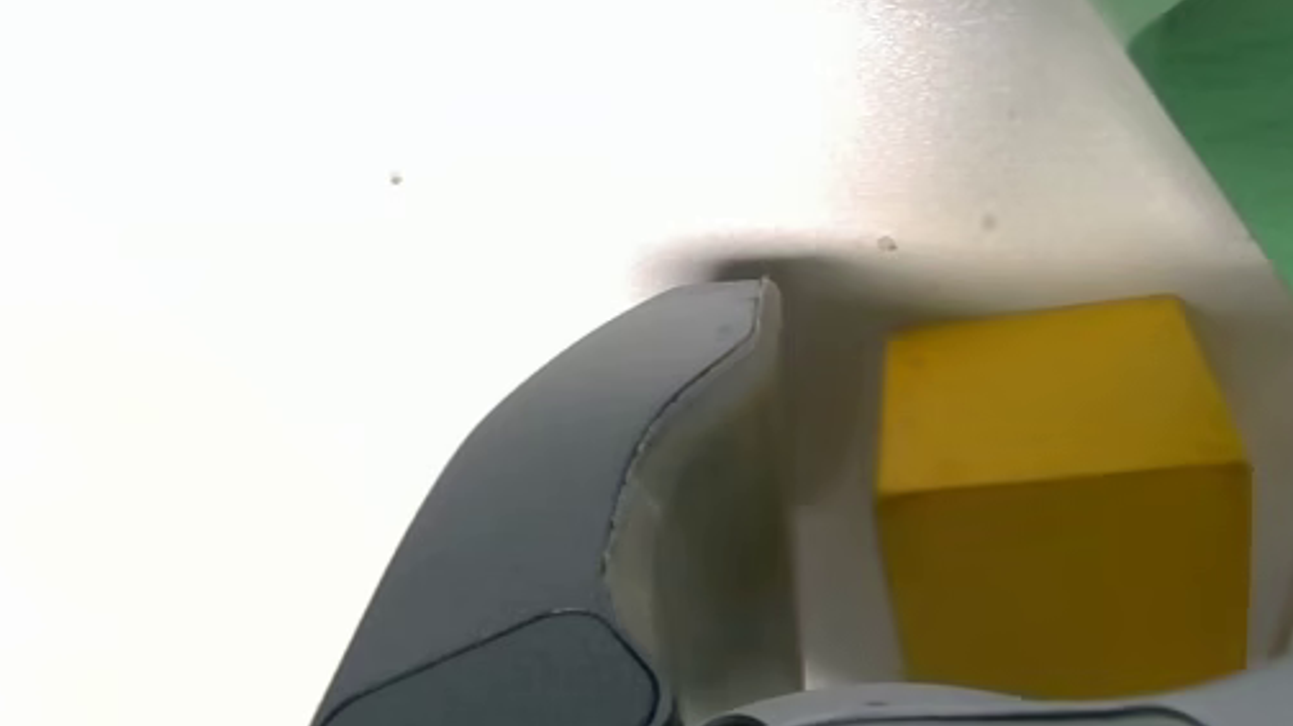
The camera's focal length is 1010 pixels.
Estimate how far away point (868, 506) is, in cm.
16.2
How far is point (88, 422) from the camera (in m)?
0.18
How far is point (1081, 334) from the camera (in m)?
0.13
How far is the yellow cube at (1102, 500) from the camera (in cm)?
10.6
